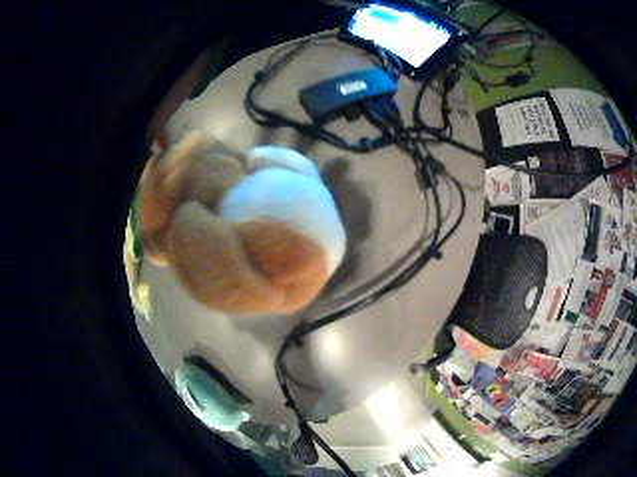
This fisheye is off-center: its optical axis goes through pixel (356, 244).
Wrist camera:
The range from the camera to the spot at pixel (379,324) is 0.150 meters.
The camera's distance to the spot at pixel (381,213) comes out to 0.129 meters.
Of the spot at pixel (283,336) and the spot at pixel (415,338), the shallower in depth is the spot at pixel (283,336).
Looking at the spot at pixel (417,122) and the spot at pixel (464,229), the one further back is the spot at pixel (464,229).
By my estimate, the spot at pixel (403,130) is 0.114 meters from the camera.
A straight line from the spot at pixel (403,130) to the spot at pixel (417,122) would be 0.030 meters long.
